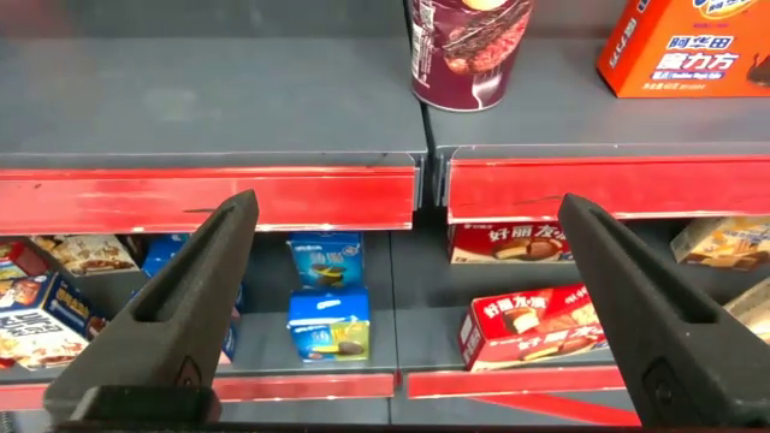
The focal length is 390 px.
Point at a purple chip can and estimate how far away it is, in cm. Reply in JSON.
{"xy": [468, 48], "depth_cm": 22.7}
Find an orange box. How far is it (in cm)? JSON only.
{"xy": [691, 48], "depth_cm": 24.1}
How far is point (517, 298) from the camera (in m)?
0.509
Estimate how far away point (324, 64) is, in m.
0.294
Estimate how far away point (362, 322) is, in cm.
47.9
